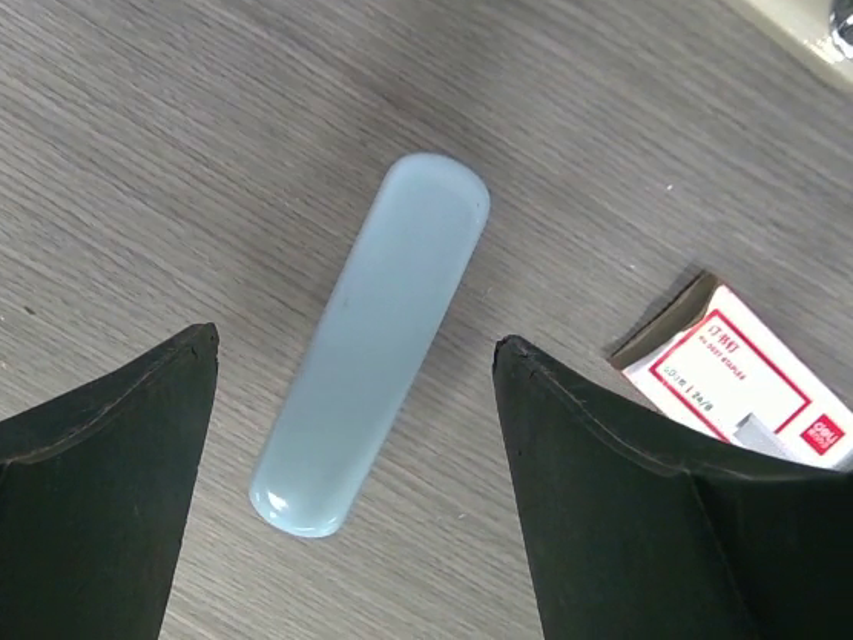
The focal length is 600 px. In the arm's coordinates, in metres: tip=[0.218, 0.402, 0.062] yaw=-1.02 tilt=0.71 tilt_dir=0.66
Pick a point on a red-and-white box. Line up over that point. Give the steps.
Red-and-white box: pixel (704, 362)
Going straight down, the gripper lands at: (353, 343)
Gap right in the image ~ 0.101 m
Gap up in the image ~ -0.013 m
Image right, in the arm's axes = (cos(yaw), sin(yaw)) = (cos(-1.02), sin(-1.02)) = (0.523, -0.852)
Image up, in the arm's axes = (-sin(yaw), cos(yaw)) = (0.852, 0.523)
Move = gap right * image right + gap up * image up = 0.101 * (0.523, -0.852) + (-0.013) * (0.852, 0.523) = (0.042, -0.093) m
New position = tip + move = (0.218, 0.402) + (0.042, -0.093) = (0.260, 0.309) m
Distance to move = sqrt(0.042**2 + (-0.093)**2) = 0.102 m
Lined up to begin with (within 0.02 m)? 0.102 >= 0.02, so no
